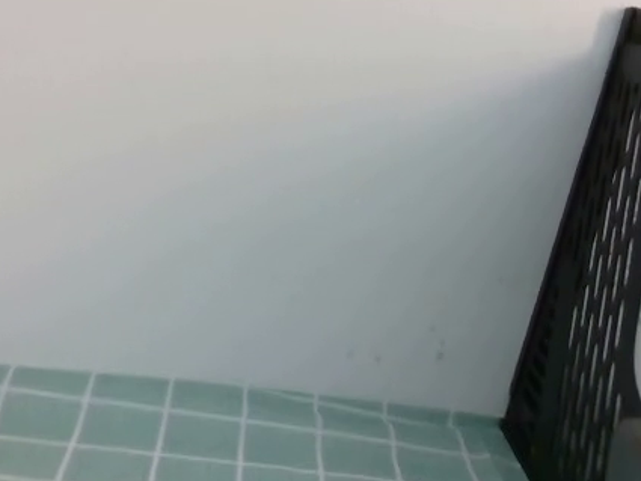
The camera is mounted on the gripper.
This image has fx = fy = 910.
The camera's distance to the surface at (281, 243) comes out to 23.1 in.
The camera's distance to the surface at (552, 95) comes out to 22.5 in.
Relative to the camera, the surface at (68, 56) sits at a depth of 20.9 in.
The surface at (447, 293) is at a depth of 24.0 in.
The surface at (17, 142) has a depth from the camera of 21.4 in.
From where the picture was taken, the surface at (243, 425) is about 22.8 in away.
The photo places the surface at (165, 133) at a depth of 21.8 in.
